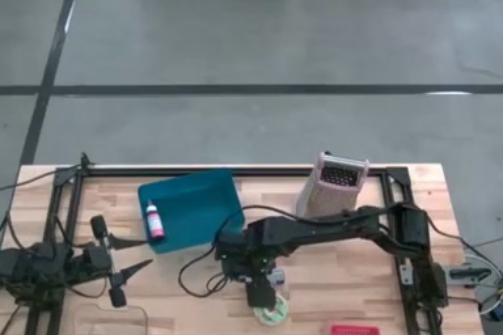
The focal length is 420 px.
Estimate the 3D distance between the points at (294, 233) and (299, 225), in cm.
1.8
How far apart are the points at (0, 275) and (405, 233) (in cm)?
73.6
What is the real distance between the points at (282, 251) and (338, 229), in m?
0.123
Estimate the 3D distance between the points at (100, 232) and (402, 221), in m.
0.564
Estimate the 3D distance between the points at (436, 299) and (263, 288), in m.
0.372
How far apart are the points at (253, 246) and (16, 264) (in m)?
0.459
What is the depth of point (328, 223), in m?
0.742
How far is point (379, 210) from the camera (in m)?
0.713
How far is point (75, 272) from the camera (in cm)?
80.7
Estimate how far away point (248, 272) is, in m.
0.922
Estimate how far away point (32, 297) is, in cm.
89.8
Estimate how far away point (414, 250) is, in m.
0.699
